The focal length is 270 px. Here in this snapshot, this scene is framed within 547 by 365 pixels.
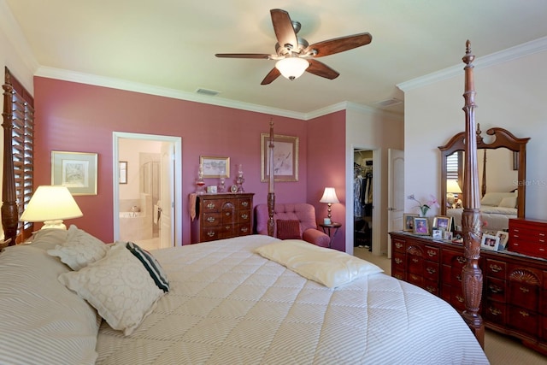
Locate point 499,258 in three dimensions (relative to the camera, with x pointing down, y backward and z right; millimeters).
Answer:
(650, -2275, 1933)

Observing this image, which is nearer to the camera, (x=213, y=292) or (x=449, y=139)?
(x=213, y=292)

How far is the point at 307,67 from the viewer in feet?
7.21

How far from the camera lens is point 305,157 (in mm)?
5191

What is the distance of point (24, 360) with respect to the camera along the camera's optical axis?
0.65 metres

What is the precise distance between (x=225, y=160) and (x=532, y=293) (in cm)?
380

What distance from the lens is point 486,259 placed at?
92.8 inches

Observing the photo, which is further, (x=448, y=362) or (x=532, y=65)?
(x=532, y=65)

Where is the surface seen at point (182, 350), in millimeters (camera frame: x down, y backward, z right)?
(606, -958, -328)

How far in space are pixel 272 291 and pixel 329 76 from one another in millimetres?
1997

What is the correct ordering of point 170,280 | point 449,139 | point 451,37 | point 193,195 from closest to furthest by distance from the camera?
point 170,280, point 451,37, point 449,139, point 193,195

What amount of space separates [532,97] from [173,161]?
419 centimetres

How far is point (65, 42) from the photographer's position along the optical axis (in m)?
2.48

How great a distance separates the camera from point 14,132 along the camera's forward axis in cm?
243

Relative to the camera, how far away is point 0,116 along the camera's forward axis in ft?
6.81

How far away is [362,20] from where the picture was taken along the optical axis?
211cm

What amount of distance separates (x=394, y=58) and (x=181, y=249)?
281 cm

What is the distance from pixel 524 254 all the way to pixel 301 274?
6.41 ft

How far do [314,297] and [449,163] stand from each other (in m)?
2.58

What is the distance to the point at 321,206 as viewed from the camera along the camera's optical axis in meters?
4.80

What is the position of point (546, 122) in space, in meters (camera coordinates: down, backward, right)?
(-0.54, -2.40, 2.46)

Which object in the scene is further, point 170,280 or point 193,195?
point 193,195

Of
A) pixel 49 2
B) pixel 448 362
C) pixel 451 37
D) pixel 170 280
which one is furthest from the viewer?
pixel 451 37
